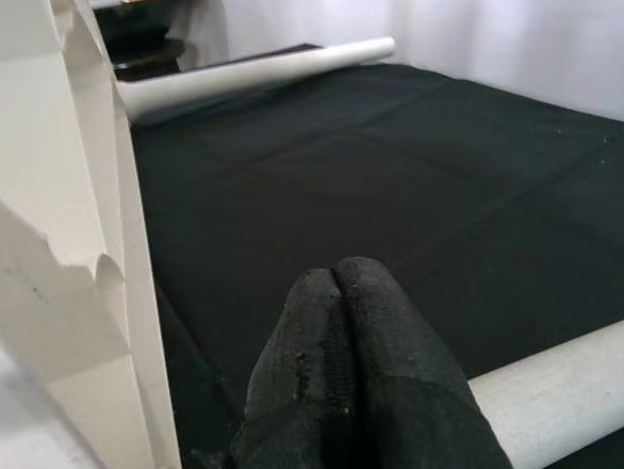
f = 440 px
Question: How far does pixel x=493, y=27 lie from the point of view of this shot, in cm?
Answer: 63.4

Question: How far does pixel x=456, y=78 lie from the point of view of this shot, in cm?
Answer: 73.1

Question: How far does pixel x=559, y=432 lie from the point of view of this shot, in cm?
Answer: 18.3

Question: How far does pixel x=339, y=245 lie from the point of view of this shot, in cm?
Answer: 35.3

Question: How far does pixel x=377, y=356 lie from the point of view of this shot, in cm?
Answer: 6.4

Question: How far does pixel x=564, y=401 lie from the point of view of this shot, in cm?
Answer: 18.9

